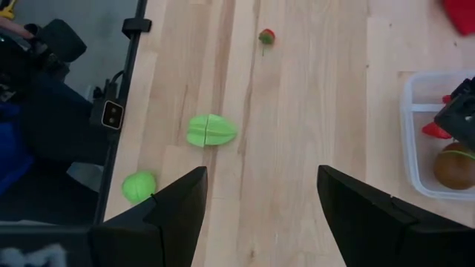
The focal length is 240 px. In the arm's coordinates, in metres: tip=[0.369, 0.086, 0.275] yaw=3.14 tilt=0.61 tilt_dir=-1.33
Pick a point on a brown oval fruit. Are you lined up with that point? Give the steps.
Brown oval fruit: at (454, 164)
Going straight down, the gripper lands at: (274, 187)
Error right in the image ≈ 0.234 m
Error up in the image ≈ 0.027 m
Image right, in the arm's axes = (cos(yaw), sin(yaw)) = (cos(3.14), sin(3.14)) = (-1.000, 0.002)
Image up, in the arm's axes = (-sin(yaw), cos(yaw)) = (-0.002, -1.000)
Move = error right × image right + error up × image up = 0.234 × (-1.000, 0.002) + 0.027 × (-0.002, -1.000) = (-0.234, -0.027) m
Goal = tip + move = (0.369, 0.086) + (-0.234, -0.027) = (0.135, 0.059) m
Distance to move = √((-0.234)² + (-0.027)²) = 0.236 m
Lined up (within 0.02 m)? 0.236 ≥ 0.02, so no
